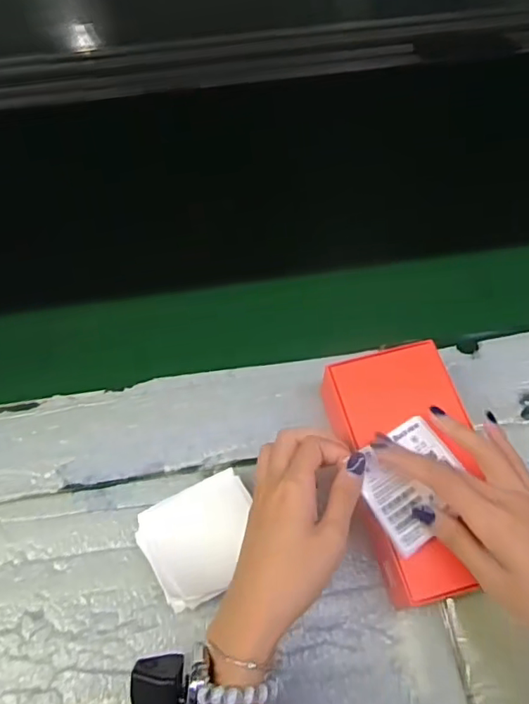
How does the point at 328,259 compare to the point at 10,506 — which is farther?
the point at 328,259

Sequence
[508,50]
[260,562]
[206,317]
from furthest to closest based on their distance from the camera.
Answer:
[206,317] → [508,50] → [260,562]

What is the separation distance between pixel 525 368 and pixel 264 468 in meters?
0.271

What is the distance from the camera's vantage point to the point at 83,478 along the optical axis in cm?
45.4

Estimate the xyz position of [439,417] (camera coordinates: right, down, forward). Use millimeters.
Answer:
(122, 46, 387)

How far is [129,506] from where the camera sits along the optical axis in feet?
1.456

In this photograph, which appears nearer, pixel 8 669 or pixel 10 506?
pixel 8 669

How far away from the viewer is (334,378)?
0.433m

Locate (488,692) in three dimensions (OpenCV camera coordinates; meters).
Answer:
(0.157, 0.239, 0.390)

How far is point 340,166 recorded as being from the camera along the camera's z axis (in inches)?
34.10

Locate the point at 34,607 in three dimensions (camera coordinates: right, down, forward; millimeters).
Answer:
(-168, 187, 406)

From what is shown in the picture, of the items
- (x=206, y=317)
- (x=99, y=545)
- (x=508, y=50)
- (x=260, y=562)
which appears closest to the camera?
(x=260, y=562)

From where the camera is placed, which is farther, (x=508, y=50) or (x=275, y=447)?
(x=508, y=50)

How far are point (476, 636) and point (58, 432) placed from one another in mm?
365

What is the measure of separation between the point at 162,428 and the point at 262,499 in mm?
143

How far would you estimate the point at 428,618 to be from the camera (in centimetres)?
40.7

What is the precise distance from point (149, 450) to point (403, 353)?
0.222 meters

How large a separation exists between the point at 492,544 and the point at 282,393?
0.217m

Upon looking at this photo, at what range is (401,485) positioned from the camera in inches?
15.07

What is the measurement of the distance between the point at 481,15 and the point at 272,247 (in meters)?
0.427

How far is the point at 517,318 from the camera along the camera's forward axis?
2.906 ft

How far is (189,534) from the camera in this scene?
1.331 feet

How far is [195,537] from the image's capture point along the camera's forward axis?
0.403 metres
